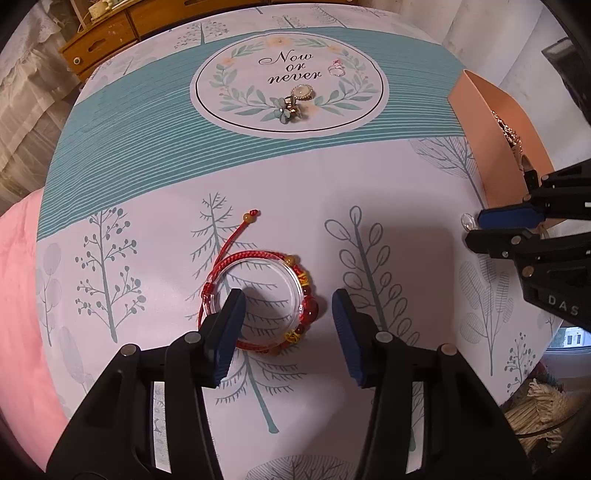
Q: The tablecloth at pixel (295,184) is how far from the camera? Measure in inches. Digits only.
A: 6
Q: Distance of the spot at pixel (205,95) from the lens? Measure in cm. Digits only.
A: 18
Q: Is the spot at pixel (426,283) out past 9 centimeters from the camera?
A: Yes
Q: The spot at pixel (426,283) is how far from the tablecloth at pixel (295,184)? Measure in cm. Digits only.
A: 11
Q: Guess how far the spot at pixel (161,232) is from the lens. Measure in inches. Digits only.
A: 5
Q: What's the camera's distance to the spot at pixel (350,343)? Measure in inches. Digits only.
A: 3
